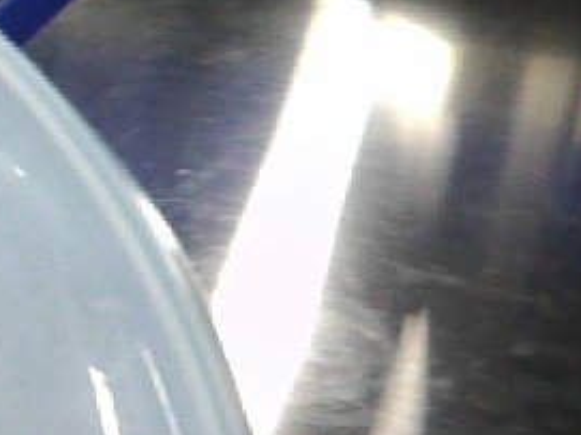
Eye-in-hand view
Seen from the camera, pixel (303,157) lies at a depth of 52.9 centimeters.
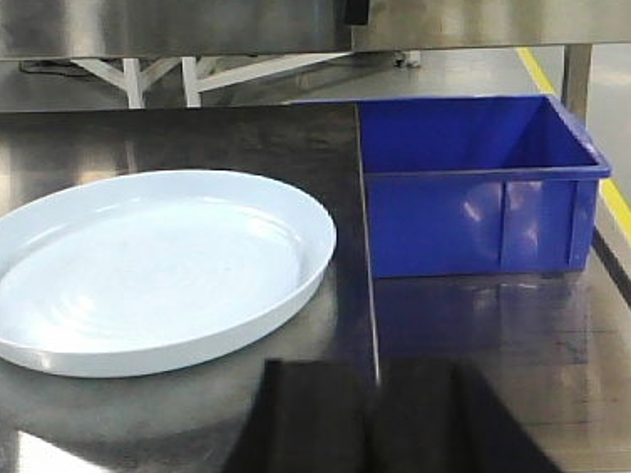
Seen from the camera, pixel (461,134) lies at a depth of 125.1 centimeters.
